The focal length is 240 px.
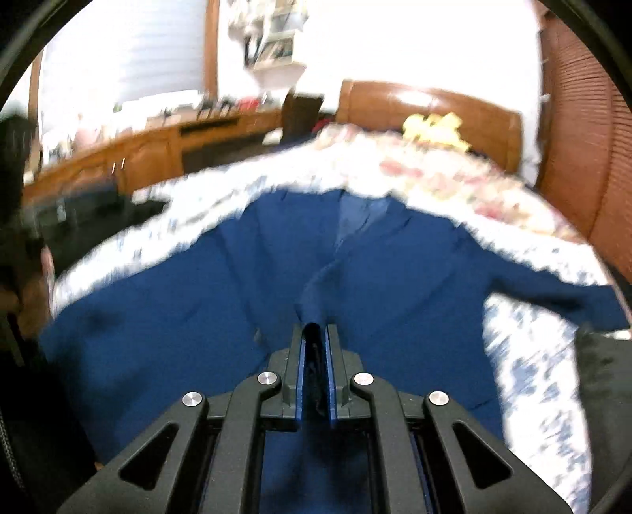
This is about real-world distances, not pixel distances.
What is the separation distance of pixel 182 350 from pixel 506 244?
2.178ft

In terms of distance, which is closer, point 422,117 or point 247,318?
point 247,318

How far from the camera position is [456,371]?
21.8 cm

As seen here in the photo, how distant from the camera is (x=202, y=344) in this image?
0.805ft

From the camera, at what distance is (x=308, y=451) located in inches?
6.26

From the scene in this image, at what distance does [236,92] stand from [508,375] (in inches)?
93.17

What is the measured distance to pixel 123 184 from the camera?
0.843 meters

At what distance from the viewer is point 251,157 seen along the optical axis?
1.331 m

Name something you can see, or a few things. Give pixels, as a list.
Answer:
- bed (533, 344)

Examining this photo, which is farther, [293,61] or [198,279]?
[293,61]

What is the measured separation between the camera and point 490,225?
537mm

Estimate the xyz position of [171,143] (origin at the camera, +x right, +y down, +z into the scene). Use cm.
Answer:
(-73.4, -66.4, 99.3)

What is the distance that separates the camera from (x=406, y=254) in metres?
0.399

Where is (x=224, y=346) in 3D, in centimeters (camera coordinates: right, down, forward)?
(-9.6, 7.9, 24.6)

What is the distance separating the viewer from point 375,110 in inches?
58.34

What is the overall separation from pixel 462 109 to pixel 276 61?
147.8 centimetres

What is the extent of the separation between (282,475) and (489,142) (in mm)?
1934
